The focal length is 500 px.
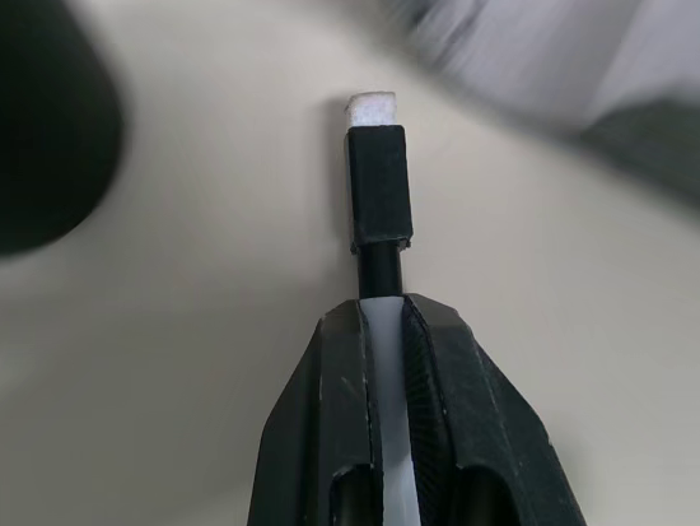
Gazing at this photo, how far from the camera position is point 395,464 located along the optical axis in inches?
3.34

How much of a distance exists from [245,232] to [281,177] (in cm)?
1.5

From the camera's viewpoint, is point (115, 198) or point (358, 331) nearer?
point (358, 331)

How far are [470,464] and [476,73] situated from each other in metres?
0.094

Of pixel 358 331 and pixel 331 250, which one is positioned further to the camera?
pixel 331 250

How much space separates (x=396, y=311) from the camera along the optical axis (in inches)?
3.74

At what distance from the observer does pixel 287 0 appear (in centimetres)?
12.3

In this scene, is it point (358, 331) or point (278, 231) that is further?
point (278, 231)

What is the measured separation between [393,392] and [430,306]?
1.7cm

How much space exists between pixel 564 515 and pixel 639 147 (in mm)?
93

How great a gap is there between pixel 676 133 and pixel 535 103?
0.109 feet

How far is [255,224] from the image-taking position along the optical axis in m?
0.112

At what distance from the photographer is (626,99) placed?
0.397 ft

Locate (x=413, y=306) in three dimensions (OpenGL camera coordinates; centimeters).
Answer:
(1.1, -0.8, -9.0)

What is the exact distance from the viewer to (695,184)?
0.116 m

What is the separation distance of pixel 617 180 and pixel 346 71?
0.068 meters

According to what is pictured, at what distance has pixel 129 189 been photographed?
0.113 m

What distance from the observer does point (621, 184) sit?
4.63 inches

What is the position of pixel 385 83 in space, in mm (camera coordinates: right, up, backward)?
(8, 43, -120)

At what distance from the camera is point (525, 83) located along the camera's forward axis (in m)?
0.121

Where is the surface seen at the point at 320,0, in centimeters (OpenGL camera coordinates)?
(-0.7, 6.4, -12.3)
